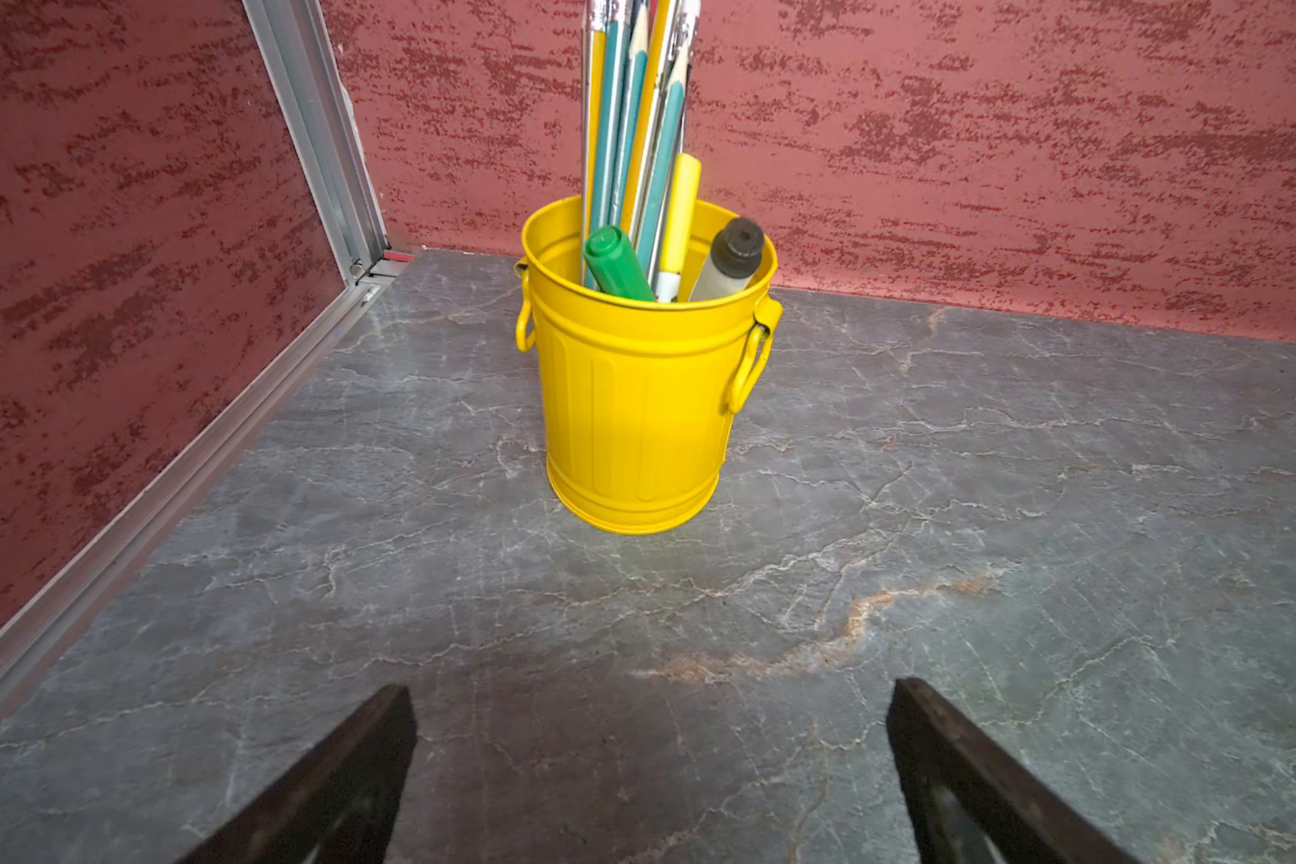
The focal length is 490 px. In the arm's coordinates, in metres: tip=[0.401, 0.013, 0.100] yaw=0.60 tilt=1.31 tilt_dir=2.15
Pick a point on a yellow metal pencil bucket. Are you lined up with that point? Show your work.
Yellow metal pencil bucket: pixel (631, 422)
Going straight down, the gripper lands at: (631, 823)
Gap right in the image: about -0.006 m
Gap up in the image: about 0.103 m
Image right, in the arm's axes = (cos(yaw), sin(yaw)) = (cos(0.60), sin(0.60)) = (0.825, 0.565)
Image up, in the arm's axes = (-sin(yaw), cos(yaw)) = (-0.565, 0.825)
Move = gap right * image right + gap up * image up = -0.006 * (0.825, 0.565) + 0.103 * (-0.565, 0.825) = (-0.063, 0.082) m
Target = tip + move = (0.401, 0.013) + (-0.063, 0.082) = (0.338, 0.095) m
Length of the move = sqrt((-0.063)^2 + 0.082^2) = 0.103 m
Lined up (within 0.02 m)? 0.103 >= 0.02, so no
